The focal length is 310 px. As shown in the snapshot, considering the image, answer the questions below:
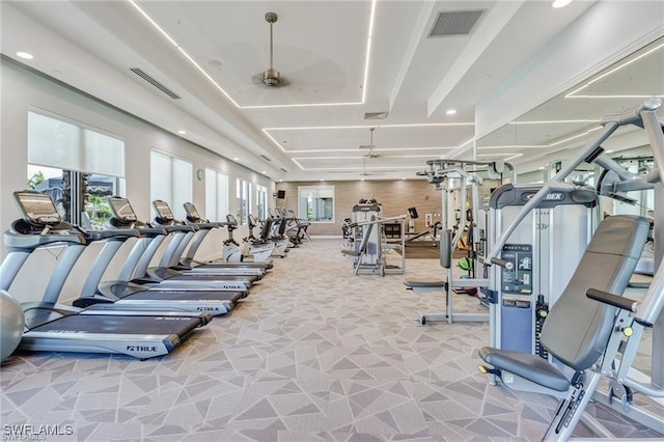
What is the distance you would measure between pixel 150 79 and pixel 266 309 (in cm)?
382

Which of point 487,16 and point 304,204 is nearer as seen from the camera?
point 487,16

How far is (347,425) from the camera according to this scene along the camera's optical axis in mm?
1960

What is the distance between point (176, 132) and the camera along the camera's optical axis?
22.2ft

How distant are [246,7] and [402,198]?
14.0 meters

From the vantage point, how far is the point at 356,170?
15461 mm

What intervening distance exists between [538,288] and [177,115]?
20.8 ft

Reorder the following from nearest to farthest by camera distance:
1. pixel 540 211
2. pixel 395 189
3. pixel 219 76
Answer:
pixel 540 211, pixel 219 76, pixel 395 189

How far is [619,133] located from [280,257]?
7.99m

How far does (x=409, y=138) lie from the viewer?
932 centimetres

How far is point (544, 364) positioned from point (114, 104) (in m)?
6.31

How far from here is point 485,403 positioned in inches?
86.2

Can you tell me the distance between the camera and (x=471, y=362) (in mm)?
2781

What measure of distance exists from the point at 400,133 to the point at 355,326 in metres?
6.48

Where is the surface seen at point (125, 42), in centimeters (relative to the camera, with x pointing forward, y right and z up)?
(369, -244, 211)

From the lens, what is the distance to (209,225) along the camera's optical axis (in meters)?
6.35

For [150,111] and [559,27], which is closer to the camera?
[559,27]

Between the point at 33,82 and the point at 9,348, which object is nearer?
the point at 9,348

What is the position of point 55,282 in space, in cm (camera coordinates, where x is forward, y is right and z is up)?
(347, -307, -69)

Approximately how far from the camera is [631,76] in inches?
102

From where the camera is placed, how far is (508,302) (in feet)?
7.93

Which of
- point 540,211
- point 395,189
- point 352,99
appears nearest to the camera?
point 540,211

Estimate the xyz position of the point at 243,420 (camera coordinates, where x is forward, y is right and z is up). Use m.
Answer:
(2.01, -0.57, -1.28)
